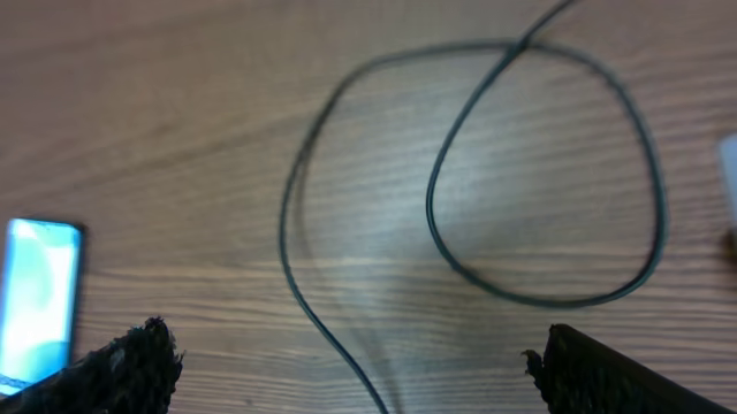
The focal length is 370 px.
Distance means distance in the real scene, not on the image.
d(the spot at (65, 288), the spot at (485, 93)): 15 in
the spot at (227, 222) depth (from camera): 12 in
front-most of the spot at (386, 317), the spot at (65, 288): the spot at (386, 317)
lens-to-spot at (485, 93) distance: 11 in
depth reading for the spot at (202, 244): 12 in
